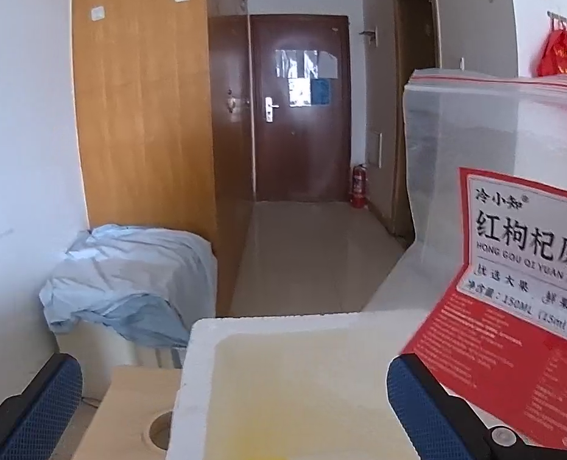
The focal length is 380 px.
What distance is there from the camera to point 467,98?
0.146 m

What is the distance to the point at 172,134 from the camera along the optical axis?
4.632ft

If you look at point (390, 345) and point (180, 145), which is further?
point (180, 145)

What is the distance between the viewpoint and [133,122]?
138.6 cm

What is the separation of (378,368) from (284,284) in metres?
2.039

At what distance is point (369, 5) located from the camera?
3.192 meters

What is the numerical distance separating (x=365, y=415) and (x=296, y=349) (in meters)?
0.076

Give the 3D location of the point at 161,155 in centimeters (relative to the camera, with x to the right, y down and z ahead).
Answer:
(-48.7, -30.5, 143.7)

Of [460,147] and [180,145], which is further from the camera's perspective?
[180,145]

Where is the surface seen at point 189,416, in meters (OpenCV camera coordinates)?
(-0.046, 0.094, 0.169)

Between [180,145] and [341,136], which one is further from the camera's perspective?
[341,136]

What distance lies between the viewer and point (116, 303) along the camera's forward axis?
1.073 meters

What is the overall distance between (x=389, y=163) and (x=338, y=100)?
1056 mm

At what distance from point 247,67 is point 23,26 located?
2472mm

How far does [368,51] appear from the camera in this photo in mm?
3468

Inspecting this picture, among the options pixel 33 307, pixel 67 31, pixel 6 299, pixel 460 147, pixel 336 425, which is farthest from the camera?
pixel 67 31

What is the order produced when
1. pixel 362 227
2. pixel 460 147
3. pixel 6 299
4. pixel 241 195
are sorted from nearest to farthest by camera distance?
1. pixel 460 147
2. pixel 6 299
3. pixel 241 195
4. pixel 362 227

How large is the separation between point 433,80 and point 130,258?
4.296ft

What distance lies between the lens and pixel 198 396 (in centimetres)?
18.4

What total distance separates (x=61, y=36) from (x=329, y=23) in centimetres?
301.3

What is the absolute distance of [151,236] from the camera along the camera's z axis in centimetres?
143.7

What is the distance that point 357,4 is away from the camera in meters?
3.411

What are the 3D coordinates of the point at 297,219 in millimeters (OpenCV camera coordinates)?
(131, -99, 3499)
